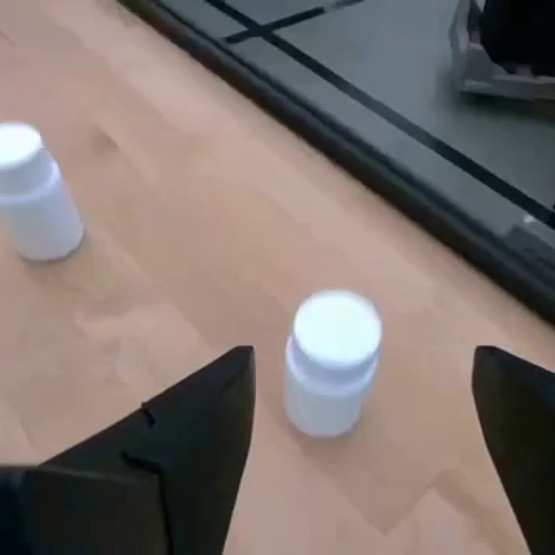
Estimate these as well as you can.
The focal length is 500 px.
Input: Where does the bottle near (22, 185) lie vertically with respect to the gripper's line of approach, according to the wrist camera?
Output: up by 1.2 centimeters
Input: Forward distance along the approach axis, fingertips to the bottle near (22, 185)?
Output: about 16.0 centimeters
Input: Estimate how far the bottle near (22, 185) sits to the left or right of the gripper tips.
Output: left by 16.1 centimeters
